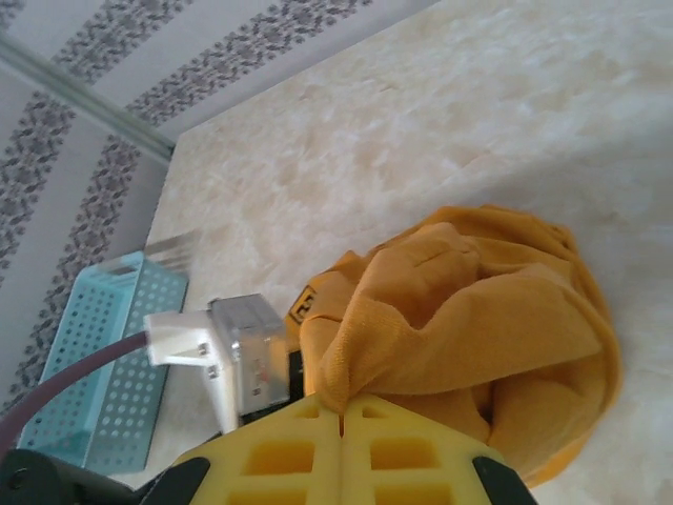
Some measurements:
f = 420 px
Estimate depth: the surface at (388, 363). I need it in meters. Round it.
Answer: About 0.09 meters
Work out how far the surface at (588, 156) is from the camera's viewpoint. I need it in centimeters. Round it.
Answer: About 34 centimeters
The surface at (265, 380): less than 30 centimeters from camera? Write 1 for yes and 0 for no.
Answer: 1
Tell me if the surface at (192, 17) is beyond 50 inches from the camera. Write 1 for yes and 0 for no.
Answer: 0
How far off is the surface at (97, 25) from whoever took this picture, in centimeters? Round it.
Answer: About 63 centimeters
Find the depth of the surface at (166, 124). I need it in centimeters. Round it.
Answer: About 84 centimeters
